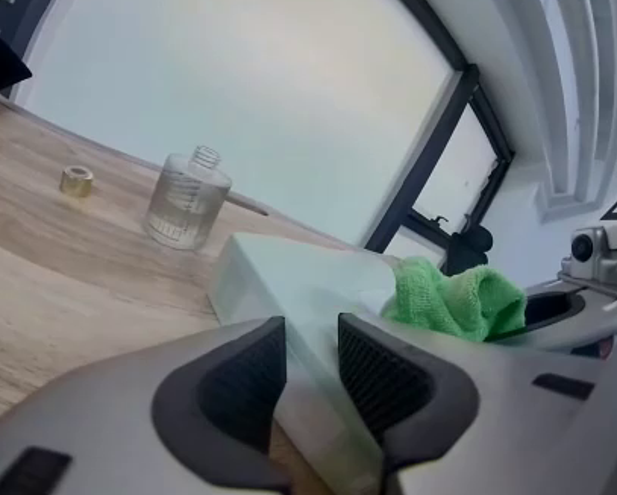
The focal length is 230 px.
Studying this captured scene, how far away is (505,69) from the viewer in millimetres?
664

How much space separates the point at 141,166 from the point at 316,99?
2.131ft

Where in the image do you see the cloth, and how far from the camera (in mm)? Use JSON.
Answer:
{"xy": [454, 296], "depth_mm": 97}

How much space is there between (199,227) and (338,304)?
14.0 centimetres

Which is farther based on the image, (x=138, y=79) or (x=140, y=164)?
(x=138, y=79)

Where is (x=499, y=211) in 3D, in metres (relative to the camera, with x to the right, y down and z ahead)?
(1.382, -0.209, 1.364)

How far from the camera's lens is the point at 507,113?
944 millimetres

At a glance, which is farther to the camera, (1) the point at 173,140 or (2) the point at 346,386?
(1) the point at 173,140

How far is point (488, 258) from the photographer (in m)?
1.403

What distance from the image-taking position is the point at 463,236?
117.7cm

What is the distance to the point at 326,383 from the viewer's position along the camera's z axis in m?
0.099

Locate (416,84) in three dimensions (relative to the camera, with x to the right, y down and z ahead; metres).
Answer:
(0.493, -0.716, 0.808)

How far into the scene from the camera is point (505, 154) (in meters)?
1.232

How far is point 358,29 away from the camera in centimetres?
60.9

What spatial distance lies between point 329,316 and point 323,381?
0.042 metres

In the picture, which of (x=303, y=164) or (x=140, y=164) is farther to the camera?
(x=303, y=164)

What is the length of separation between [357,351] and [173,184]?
18.1cm

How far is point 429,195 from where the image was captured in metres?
1.152
